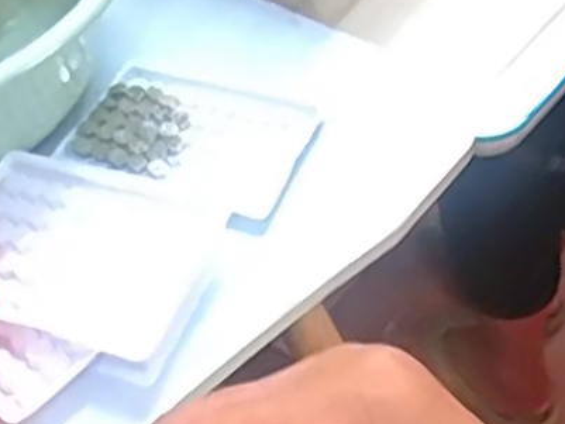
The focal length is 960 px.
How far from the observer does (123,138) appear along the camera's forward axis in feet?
1.782

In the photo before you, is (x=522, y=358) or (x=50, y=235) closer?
(x=50, y=235)

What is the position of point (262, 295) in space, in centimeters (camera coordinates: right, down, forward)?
(-1.0, 4.1, 47.3)

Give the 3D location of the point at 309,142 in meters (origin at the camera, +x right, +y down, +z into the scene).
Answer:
(0.015, -0.039, 0.538)

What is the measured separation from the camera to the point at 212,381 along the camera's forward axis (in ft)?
1.485

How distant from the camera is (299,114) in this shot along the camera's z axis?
546mm

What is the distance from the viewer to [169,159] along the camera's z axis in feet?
1.746

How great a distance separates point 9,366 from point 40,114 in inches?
6.35

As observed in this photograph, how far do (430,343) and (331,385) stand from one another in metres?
1.106

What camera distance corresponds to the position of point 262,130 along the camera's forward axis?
53.6 cm

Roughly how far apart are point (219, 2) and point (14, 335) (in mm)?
283

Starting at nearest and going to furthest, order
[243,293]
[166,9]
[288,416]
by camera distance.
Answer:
[288,416], [243,293], [166,9]

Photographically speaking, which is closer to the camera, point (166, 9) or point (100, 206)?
point (100, 206)

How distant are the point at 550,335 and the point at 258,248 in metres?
0.892

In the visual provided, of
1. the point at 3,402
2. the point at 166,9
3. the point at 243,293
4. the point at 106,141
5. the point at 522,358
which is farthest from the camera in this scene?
the point at 522,358

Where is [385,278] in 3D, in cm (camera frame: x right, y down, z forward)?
(14.0, 9.0, 130.0)

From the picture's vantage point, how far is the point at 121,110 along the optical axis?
0.557 m

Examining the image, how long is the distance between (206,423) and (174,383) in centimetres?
23.4

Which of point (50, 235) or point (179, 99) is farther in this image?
point (179, 99)

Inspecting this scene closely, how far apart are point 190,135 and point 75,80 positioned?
0.076 metres

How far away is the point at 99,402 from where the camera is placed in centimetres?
43.5

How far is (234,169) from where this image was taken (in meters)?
0.517

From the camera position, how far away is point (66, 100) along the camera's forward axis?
558 mm
